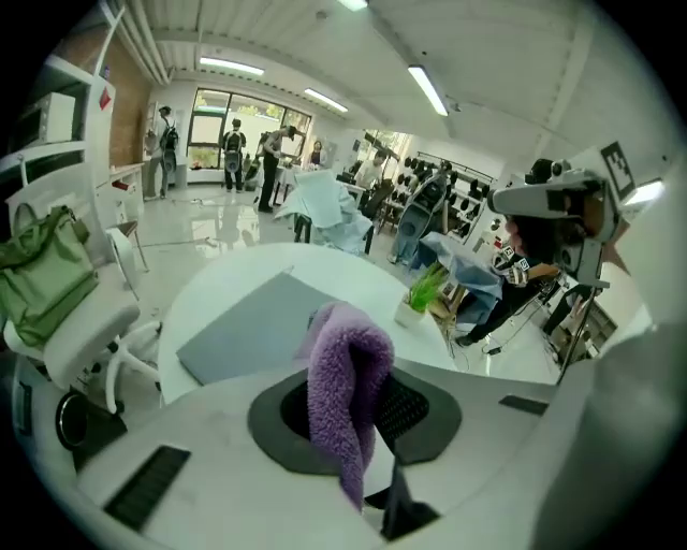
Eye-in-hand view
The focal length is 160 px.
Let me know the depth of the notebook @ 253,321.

20.2 cm

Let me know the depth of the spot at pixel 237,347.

16.7 cm

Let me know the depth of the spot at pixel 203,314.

18.7 cm

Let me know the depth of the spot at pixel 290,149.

432.3 cm

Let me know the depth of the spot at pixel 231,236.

158.4 cm

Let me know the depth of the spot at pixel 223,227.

170.4 cm

